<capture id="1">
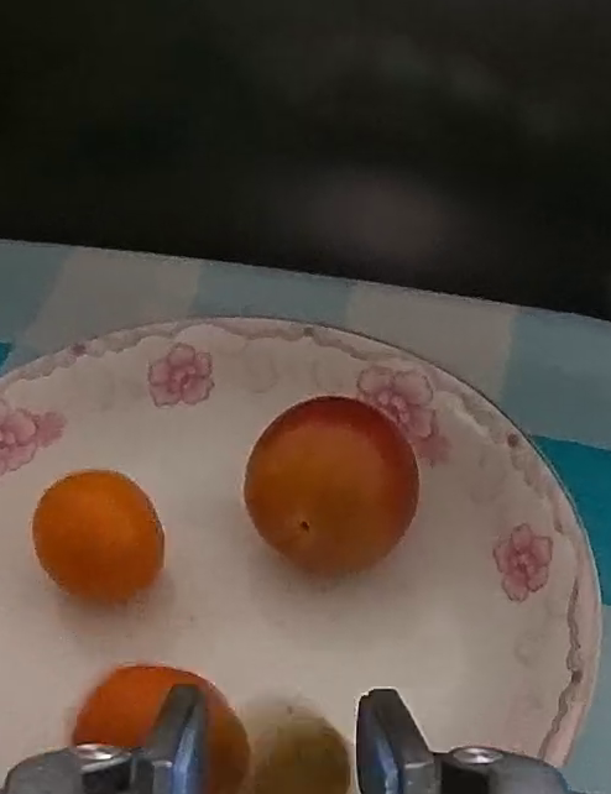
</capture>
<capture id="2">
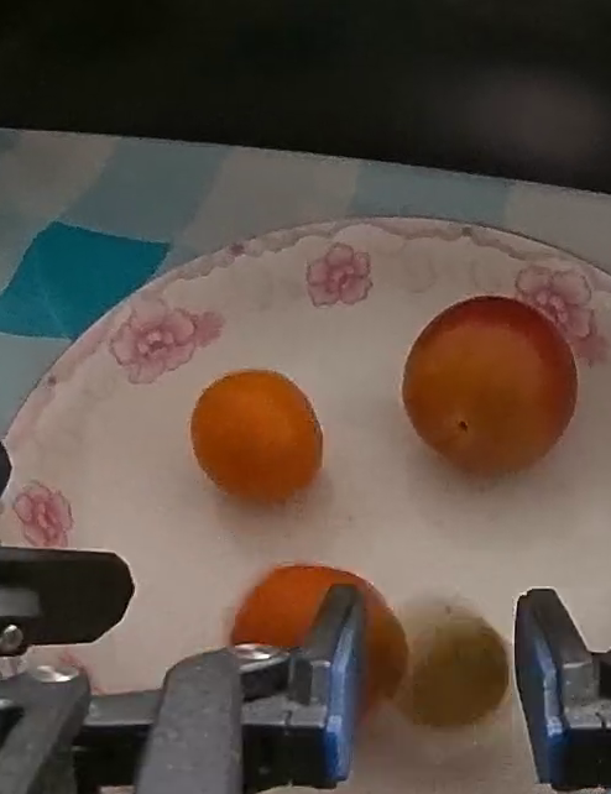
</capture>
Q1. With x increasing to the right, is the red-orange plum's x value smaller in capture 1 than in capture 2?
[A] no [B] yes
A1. B

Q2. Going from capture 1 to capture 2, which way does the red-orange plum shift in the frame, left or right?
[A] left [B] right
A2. B

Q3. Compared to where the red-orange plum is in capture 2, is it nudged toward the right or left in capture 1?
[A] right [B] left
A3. B

